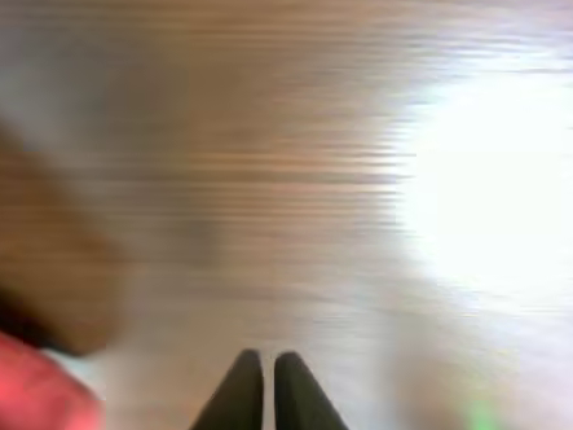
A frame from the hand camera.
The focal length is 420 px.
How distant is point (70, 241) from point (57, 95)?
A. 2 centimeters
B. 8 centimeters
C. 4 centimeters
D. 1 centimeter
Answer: C. 4 centimeters
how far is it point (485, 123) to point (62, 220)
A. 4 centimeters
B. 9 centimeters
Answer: B. 9 centimeters
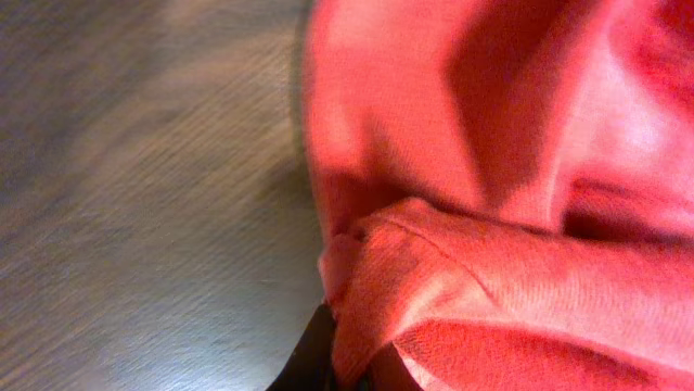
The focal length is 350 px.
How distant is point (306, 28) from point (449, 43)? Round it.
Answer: 4 centimeters
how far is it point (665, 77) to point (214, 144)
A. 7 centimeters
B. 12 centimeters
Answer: B. 12 centimeters
